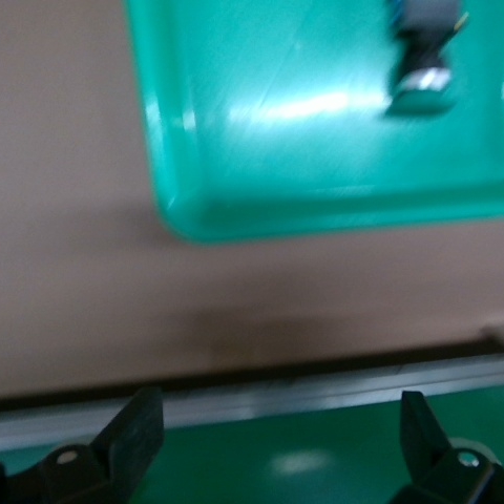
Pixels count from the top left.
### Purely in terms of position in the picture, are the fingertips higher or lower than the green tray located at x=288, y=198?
Lower.

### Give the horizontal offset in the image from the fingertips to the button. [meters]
Right 0.077 m.

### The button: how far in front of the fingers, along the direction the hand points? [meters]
0.089 m.

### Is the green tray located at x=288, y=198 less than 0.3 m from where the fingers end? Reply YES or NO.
YES.

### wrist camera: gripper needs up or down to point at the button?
Up.

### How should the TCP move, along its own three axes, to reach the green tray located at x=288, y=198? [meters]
Left 0.004 m; up 0.083 m; forward 0.115 m.

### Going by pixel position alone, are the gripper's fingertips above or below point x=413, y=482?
Above.

